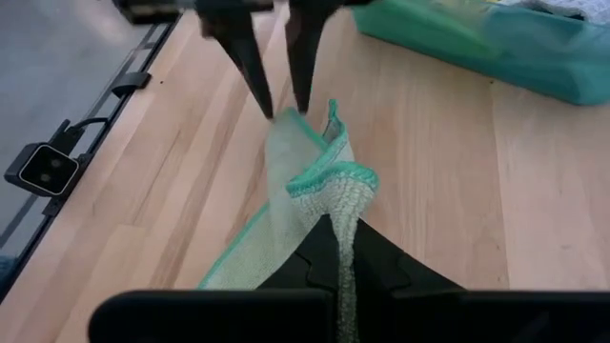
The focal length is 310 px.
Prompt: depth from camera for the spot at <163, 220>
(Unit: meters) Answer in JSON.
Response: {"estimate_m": 0.285}

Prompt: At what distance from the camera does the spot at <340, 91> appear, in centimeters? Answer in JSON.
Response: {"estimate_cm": 30.3}

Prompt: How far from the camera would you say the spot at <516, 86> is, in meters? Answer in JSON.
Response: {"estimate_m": 0.250}

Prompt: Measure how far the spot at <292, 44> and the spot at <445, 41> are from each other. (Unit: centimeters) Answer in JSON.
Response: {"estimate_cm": 14.2}

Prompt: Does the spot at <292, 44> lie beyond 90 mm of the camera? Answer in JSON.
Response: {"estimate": true}

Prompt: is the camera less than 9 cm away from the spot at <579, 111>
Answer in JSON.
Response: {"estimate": false}

